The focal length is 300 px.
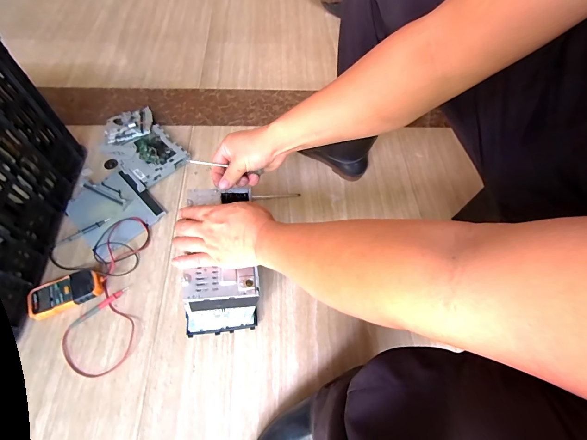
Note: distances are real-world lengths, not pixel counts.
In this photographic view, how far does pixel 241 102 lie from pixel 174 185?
325 millimetres

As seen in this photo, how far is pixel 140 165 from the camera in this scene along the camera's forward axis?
2.330 ft

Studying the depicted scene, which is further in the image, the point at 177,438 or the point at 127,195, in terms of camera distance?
the point at 127,195

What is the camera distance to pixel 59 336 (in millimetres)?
555

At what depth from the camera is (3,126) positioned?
20.70 inches

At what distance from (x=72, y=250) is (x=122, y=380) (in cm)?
29.5

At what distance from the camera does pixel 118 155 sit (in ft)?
2.359

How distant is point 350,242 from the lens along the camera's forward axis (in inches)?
8.75

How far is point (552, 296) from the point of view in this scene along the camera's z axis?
125mm

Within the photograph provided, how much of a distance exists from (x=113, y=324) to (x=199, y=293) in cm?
29.2

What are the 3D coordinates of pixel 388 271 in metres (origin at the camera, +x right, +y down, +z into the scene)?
(0.057, 0.031, 0.181)

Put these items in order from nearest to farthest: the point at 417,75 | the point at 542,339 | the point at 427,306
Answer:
the point at 542,339 < the point at 427,306 < the point at 417,75

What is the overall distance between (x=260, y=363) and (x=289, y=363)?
52mm

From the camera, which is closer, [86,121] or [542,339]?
[542,339]

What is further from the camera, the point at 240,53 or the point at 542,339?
the point at 240,53

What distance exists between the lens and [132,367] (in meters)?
0.536

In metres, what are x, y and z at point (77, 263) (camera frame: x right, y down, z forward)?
(-0.454, 0.092, 0.633)

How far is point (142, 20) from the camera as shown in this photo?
1115mm

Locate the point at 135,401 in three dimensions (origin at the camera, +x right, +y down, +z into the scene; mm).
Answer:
(-269, 310, 513)

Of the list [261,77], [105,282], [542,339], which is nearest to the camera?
[542,339]

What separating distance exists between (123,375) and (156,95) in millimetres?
731

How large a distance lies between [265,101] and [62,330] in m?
0.726

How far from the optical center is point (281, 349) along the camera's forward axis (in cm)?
55.8
